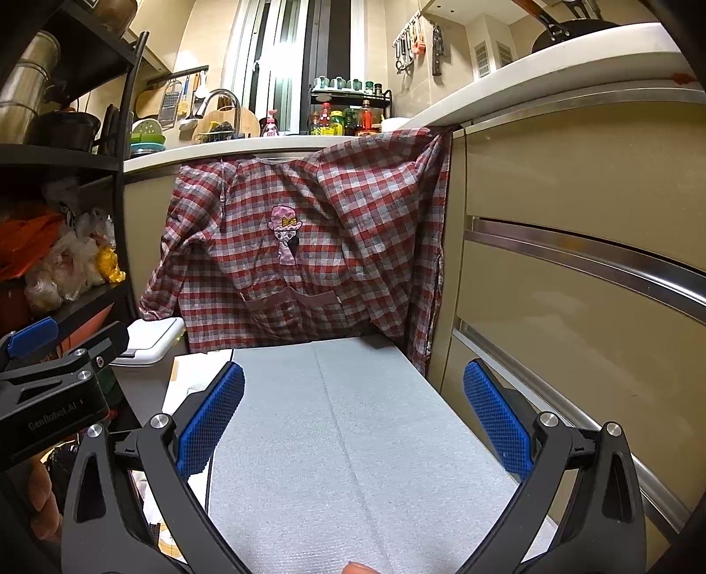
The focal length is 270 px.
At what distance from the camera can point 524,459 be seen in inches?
2.20

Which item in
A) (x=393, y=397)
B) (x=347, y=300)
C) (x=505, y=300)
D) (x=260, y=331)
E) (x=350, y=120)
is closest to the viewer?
(x=505, y=300)

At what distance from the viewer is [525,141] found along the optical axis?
254 millimetres

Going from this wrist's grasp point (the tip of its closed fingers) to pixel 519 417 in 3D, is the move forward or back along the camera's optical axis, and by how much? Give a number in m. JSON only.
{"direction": "back", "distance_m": 0.061}

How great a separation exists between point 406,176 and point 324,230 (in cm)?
23.3

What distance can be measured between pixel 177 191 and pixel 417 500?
2.785 ft

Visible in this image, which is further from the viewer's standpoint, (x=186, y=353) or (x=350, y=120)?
(x=350, y=120)

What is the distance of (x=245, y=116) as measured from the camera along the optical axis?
99.1cm

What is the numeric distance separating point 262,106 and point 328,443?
4.899ft

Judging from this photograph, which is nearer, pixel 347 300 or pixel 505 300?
pixel 505 300

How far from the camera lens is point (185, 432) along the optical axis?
63 millimetres

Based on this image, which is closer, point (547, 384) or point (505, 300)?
point (547, 384)

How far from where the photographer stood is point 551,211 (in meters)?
0.239

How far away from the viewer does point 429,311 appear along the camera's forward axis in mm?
542

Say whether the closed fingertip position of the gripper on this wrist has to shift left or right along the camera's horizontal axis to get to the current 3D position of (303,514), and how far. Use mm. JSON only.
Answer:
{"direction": "left", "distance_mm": 60}

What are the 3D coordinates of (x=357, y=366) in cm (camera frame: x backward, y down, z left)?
(-55.9, 16.2, -0.8)

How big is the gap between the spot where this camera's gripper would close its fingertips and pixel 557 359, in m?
0.261

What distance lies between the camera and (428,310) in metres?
0.549

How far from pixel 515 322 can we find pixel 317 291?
450mm

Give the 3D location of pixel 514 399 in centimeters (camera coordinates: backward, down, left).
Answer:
(-7.7, 3.8, -5.6)

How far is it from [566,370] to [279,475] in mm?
377

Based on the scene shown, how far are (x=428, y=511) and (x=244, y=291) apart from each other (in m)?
0.662

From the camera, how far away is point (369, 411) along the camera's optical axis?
42.6 centimetres

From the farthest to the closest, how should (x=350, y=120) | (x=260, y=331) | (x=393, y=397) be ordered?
(x=350, y=120) → (x=260, y=331) → (x=393, y=397)

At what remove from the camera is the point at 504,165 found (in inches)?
11.93

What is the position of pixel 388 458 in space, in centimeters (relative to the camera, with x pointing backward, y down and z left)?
(-32.7, 23.5, -4.9)

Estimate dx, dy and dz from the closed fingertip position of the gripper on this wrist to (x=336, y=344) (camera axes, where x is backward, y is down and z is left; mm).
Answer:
(-519, 94, 42)
